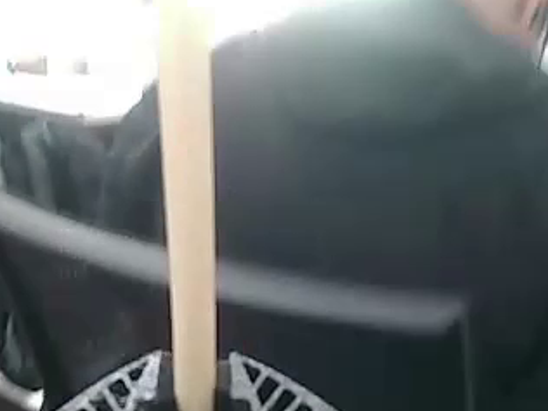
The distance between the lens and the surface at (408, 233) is 51.3 cm.
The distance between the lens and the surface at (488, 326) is 52.0 cm.
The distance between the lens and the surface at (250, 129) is 54.0 cm.
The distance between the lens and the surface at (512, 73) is 52.5 cm.
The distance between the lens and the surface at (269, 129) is 53.5 cm.
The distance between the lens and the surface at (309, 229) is 52.4 cm.
